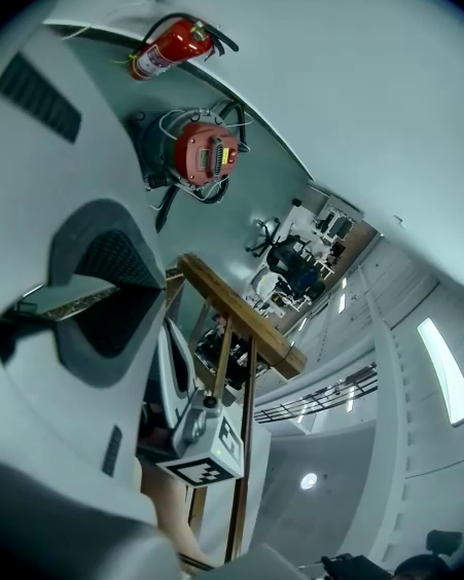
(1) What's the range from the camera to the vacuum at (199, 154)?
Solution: 1.3 ft
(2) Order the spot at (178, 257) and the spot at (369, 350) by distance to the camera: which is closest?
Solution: the spot at (178, 257)
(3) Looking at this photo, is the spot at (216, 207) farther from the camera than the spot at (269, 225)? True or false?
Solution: false
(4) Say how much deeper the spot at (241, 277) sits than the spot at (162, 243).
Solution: 5.7 ft
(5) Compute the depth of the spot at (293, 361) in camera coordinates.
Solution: 3.0 ft
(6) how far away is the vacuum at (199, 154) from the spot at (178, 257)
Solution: 3.2 ft
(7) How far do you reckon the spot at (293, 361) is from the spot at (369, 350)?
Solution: 7.7 ft
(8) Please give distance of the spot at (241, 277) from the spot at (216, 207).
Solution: 5.6 ft
